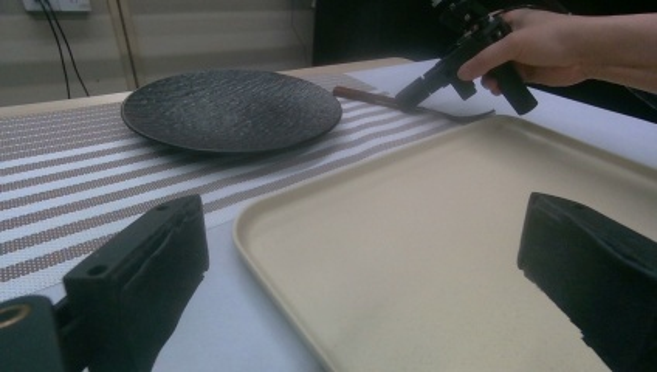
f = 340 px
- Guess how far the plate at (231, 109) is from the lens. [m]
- 0.364 m
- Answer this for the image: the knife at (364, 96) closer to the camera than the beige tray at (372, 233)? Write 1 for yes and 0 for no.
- 0
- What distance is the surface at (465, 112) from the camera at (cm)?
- 44.5 cm
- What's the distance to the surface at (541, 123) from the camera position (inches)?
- 17.3 in
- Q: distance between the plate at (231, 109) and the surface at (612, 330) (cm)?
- 35.7 cm
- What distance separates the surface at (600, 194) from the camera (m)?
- 0.303 m
